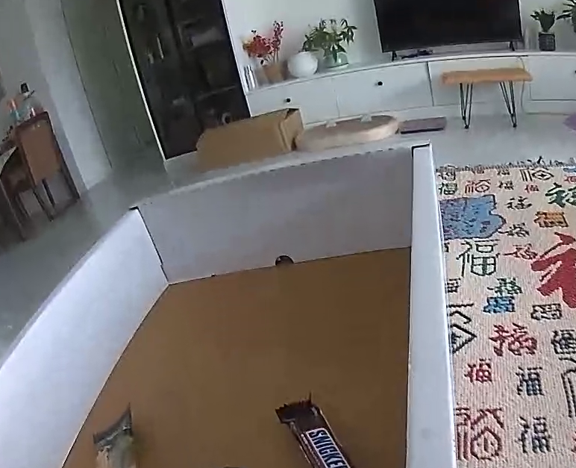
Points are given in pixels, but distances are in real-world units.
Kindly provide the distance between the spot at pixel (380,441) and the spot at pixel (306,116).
~9.4 feet.

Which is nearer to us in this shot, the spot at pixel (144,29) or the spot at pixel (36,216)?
The spot at pixel (144,29).

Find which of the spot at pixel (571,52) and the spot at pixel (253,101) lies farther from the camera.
The spot at pixel (253,101).

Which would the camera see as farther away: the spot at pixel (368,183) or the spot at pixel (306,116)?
The spot at pixel (306,116).

